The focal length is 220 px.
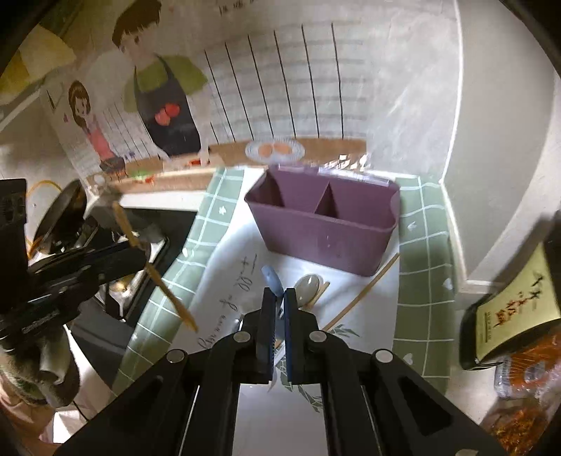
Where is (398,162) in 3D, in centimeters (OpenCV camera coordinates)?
(20.0, -12.7, 30.7)

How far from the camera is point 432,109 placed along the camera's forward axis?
213 mm

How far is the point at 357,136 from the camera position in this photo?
0.302 metres

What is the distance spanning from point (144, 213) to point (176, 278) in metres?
0.296

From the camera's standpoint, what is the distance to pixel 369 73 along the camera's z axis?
0.213m

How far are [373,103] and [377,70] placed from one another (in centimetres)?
5.3

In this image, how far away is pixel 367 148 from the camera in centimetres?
31.0

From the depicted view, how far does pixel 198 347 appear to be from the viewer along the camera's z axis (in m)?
0.263

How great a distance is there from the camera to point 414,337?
0.695 ft

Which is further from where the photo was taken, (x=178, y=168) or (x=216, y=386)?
(x=178, y=168)

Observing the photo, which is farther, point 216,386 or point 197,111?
point 197,111

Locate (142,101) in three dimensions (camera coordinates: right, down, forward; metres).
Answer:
(-0.306, -0.305, 0.337)

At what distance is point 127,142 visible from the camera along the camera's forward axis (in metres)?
0.452

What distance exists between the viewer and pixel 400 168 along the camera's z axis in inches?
12.38

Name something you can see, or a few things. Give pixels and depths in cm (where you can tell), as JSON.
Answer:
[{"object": "blue plastic utensil", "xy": [272, 277]}, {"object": "spoon", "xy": [307, 284], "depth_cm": 29.1}, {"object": "purple two-compartment utensil holder", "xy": [326, 225], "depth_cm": 23.5}, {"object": "red packet", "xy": [519, 386]}, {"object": "chopstick", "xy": [362, 292], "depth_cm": 26.9}, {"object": "dark sauce bottle", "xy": [508, 316]}]

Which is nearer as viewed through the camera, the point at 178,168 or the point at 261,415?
the point at 261,415

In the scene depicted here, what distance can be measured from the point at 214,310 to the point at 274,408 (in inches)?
6.48

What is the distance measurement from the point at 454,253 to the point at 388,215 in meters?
0.112
